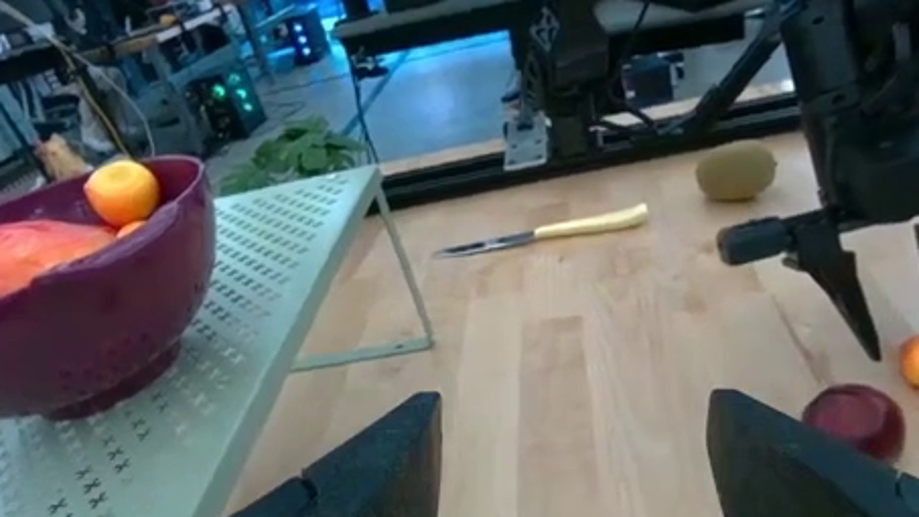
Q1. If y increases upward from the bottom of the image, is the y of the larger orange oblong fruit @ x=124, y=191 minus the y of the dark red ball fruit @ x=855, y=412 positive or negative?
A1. Positive.

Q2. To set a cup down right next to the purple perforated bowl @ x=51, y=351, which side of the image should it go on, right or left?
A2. Left.

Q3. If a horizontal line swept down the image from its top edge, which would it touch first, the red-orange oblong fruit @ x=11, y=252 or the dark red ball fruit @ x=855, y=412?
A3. The red-orange oblong fruit.

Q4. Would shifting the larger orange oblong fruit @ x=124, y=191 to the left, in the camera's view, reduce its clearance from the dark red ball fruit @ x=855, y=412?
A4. No.

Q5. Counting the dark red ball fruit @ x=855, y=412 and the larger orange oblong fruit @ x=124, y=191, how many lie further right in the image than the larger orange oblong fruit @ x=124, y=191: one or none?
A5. One.

